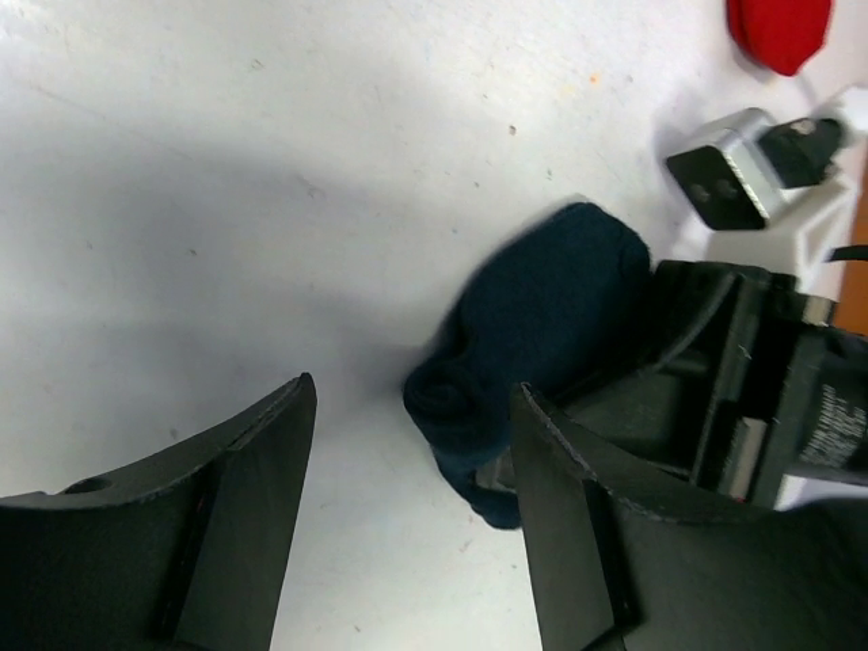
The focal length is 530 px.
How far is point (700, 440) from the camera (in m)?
0.186
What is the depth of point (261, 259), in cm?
14.5
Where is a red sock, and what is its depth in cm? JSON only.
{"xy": [781, 33], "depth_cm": 23.9}
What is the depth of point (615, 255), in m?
0.215
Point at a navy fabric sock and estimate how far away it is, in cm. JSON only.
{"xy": [540, 312], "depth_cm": 19.9}
